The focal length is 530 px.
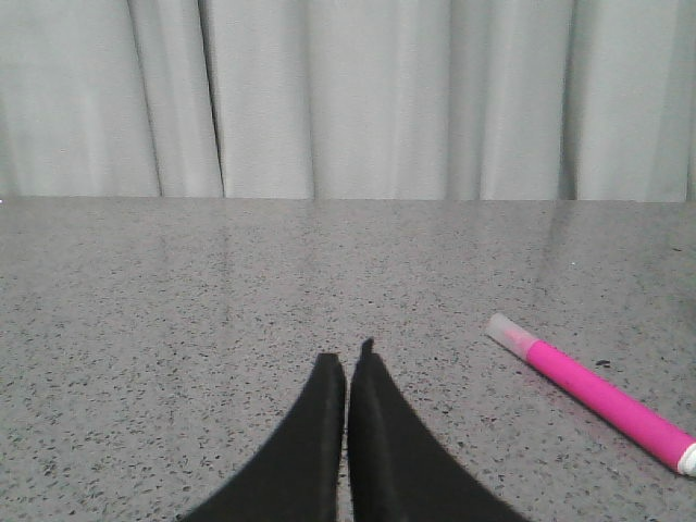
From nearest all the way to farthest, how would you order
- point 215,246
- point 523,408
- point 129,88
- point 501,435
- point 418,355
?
point 501,435
point 523,408
point 418,355
point 215,246
point 129,88

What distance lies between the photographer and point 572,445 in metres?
0.249

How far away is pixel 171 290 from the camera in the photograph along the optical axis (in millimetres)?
398

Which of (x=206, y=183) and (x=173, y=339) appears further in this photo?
(x=206, y=183)

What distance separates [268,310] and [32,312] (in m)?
0.158

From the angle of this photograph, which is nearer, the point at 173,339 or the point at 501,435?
the point at 501,435

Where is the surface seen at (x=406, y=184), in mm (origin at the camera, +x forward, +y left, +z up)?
(617, -66, 63)

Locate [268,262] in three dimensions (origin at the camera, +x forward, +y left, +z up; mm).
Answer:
(450, 68, -20)

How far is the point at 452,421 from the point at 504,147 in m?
0.416

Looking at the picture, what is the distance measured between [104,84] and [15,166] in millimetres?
152

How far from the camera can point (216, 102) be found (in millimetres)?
581

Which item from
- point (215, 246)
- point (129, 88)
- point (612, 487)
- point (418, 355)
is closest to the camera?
point (612, 487)

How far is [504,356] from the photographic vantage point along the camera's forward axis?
320 millimetres

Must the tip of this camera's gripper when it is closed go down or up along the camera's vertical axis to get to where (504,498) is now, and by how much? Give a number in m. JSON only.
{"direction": "down", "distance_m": 0.072}

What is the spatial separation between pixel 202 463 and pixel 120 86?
44.7 cm

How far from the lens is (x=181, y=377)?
29.6cm

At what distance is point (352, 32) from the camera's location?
0.594m

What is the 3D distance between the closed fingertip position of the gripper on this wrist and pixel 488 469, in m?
0.148

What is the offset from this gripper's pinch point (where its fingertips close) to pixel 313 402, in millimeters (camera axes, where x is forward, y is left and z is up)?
(-27, 5, 6)

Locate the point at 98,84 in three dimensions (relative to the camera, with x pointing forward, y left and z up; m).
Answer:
(0.556, 0.257, 0.159)

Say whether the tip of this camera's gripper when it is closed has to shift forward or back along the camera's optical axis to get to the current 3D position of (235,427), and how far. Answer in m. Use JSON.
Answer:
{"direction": "forward", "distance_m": 0.141}

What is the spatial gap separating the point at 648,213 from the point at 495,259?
0.796ft

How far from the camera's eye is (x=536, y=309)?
1.229 feet

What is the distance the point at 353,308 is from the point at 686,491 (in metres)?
0.211

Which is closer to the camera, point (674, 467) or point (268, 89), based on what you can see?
point (674, 467)

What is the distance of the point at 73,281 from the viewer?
413 millimetres

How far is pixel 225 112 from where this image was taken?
0.581 metres
